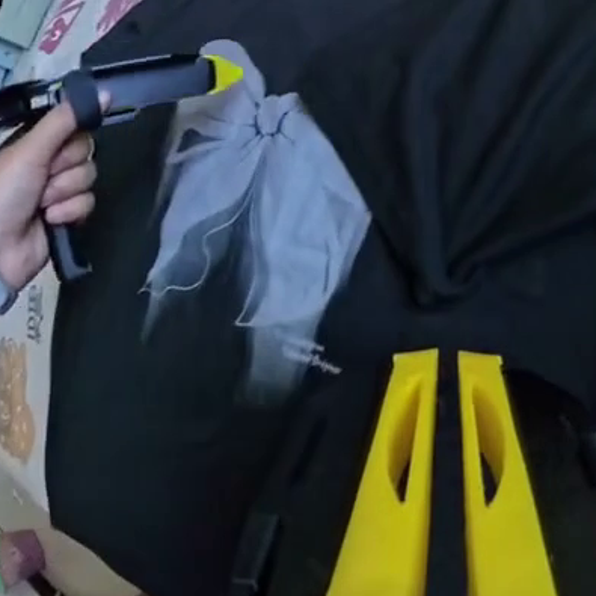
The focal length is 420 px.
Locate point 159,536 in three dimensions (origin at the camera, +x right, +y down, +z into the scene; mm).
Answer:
(-123, 179, 303)

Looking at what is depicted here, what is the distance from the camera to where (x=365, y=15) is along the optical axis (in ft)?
0.783

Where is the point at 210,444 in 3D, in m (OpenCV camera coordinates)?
(-0.061, 0.092, 0.270)

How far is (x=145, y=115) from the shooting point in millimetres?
354

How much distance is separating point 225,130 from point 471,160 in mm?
175

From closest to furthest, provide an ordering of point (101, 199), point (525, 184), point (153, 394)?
point (525, 184), point (153, 394), point (101, 199)

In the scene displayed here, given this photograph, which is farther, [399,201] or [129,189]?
[129,189]

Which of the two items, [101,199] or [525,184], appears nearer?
[525,184]

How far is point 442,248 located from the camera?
0.186m

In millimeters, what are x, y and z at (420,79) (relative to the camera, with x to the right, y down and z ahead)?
(56, -118, 204)

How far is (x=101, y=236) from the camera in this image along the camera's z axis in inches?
14.43

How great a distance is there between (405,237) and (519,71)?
0.340ft

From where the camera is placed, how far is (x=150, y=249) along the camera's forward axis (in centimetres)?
32.2

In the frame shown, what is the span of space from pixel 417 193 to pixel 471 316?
6.4 cm

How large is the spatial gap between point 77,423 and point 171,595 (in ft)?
0.571

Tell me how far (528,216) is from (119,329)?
30.4 cm

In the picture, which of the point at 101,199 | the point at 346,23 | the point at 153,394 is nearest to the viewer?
the point at 346,23

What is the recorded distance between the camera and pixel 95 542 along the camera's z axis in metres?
0.362

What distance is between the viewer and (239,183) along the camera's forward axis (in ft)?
0.901

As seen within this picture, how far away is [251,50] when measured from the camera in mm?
291

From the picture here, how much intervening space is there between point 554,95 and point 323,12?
0.557 ft

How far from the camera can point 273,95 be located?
269 mm

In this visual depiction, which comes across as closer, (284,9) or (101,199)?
(284,9)
